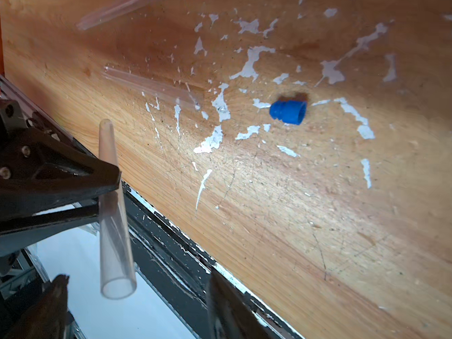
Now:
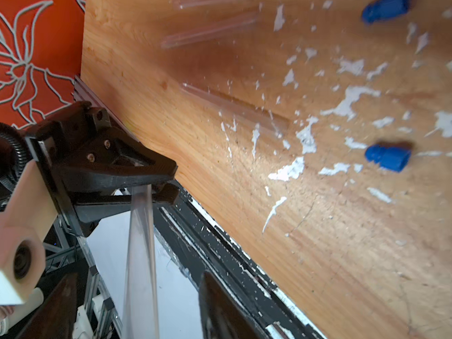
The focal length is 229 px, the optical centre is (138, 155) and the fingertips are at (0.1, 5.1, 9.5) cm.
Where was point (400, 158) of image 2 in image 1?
[297, 110]
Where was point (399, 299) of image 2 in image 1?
[314, 248]
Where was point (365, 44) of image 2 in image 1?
[258, 1]
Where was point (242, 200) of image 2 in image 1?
[175, 180]
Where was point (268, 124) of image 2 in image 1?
[186, 97]
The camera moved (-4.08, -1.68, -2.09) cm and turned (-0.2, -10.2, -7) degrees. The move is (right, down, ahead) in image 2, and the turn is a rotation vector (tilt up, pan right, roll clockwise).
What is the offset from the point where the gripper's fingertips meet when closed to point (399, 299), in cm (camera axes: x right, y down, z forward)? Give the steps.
In image 1: (314, 248)
Lens distortion: small
Corrected for the turn = (314, 248) rotated by (0.2, 10.2, 7) degrees = (373, 290)
Disparity in x = 373 - 399 = -26 px
Pixels from centre = 373 - 138 = 235 px
Depth = (focal length * move right - pixels from centre * move ahead) / disparity = (229 * (-4.08) - 235 * (-2.09)) / (-26) = (-934.32 - (-491.15)) / (-26) = -443.17 / (-26) = 17.0 cm
Right of the camera: about 19.4 cm
Down from the camera: about 9.9 cm
Offset = (right, down, depth) - fingertips = (19.4, 9.9, 17.0) - (0.1, 5.1, 9.5) = (19.3, 4.8, 7.5) cm
Between the fingers? no
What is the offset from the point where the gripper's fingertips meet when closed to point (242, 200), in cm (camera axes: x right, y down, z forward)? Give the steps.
In image 1: (175, 180)
Lens distortion: small
Corrected for the turn = (175, 180) rotated by (0.2, 10.2, 7) degrees = (215, 187)
Disparity in x = 215 - 242 = -27 px
Pixels from centre = 215 - 138 = 77 px
Depth = (focal length * move right - pixels from centre * move ahead) / disparity = (229 * (-4.08) - 77 * (-2.09)) / (-27) = (-934.32 - (-160.93)) / (-27) = -773.39 / (-27) = 28.6 cm
Right of the camera: about 13.1 cm
Down from the camera: about 5.2 cm
Offset = (right, down, depth) - fingertips = (13.1, 5.2, 28.6) - (0.1, 5.1, 9.5) = (13.0, 0.1, 19.1) cm
Between the fingers? no
